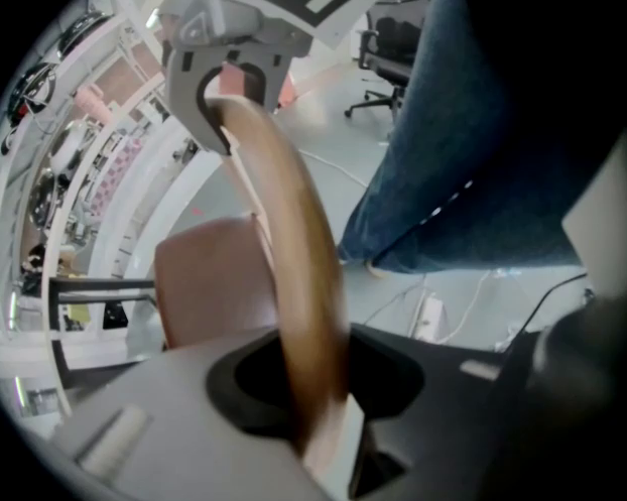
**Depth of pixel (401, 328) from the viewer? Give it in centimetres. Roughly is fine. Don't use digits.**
Sixty-three centimetres.

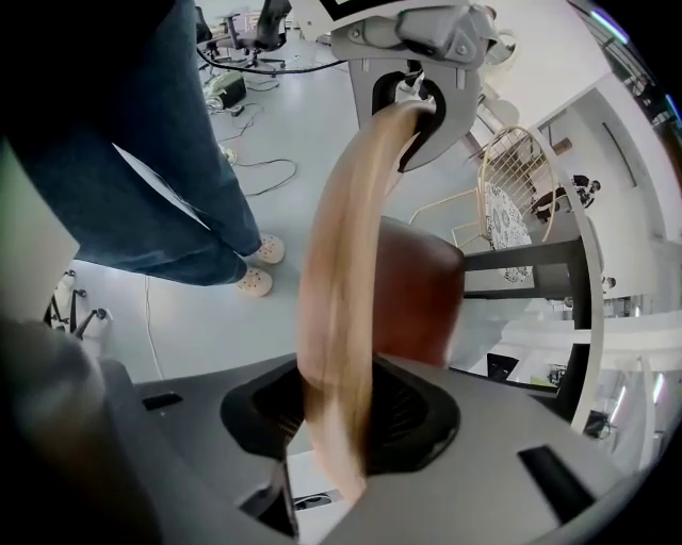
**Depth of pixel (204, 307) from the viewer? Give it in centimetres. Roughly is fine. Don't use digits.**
Sixty centimetres.

